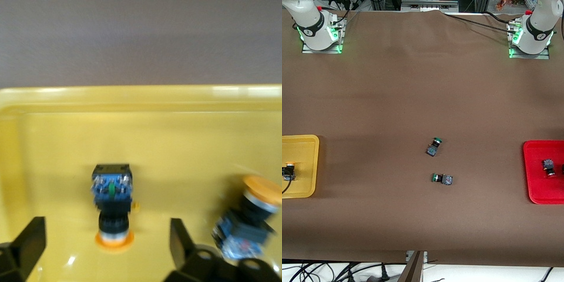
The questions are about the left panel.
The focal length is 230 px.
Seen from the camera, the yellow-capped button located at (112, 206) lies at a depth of 20.1 cm.
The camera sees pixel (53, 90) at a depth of 17.6 cm.
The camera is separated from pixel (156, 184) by 23.0 cm.
